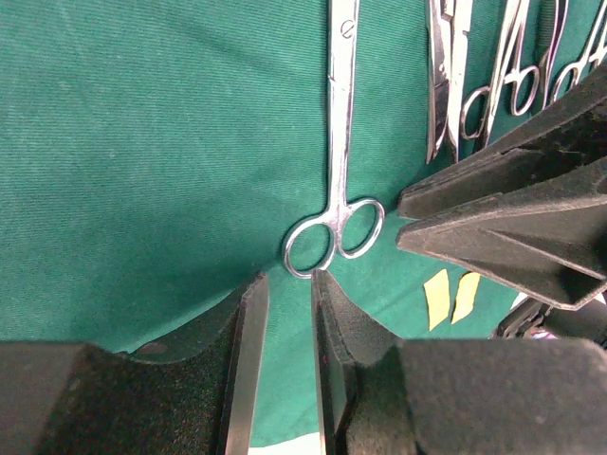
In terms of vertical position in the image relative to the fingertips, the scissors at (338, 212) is further up.
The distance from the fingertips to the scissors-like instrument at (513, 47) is 150 millimeters.
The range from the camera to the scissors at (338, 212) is 159 millimeters.
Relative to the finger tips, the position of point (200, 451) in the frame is lower.
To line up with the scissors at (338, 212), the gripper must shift right.
